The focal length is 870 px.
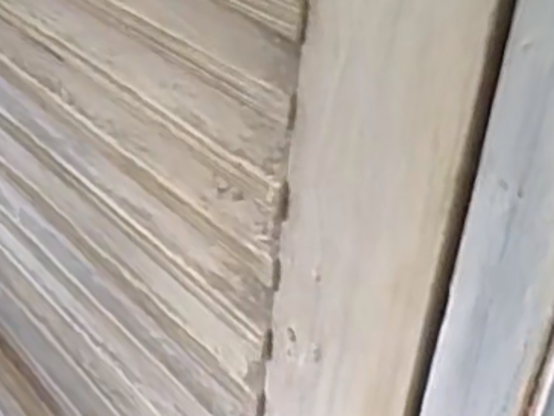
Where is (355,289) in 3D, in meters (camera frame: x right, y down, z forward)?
(0.036, 0.038, 0.403)

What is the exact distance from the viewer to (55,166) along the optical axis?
2.090 ft

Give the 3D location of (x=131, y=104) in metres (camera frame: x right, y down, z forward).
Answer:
(-0.088, -0.062, 0.521)

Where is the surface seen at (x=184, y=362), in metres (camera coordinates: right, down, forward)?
(-0.060, 0.099, 0.558)

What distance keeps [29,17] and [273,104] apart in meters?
0.265

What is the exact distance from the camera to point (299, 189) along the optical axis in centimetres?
41.4

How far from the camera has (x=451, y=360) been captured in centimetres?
37.3

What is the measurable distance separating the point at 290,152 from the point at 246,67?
0.155 feet

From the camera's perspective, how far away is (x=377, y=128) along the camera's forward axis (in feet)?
1.200

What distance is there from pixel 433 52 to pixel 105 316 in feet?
1.267

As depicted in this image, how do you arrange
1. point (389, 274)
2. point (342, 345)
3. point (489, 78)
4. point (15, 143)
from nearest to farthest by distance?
point (489, 78) → point (389, 274) → point (342, 345) → point (15, 143)

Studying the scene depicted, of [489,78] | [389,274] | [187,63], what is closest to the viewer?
[489,78]

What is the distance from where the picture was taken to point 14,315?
0.799 m

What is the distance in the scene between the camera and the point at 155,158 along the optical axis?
52.4 centimetres

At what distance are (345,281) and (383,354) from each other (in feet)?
0.124

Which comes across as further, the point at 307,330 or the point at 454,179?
the point at 307,330

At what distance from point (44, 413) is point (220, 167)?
44.1 centimetres

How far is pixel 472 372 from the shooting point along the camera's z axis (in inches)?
14.34

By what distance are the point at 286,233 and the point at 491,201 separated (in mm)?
126

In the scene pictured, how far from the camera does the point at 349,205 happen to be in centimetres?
39.1

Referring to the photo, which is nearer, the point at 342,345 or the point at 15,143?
the point at 342,345

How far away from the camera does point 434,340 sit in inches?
14.93
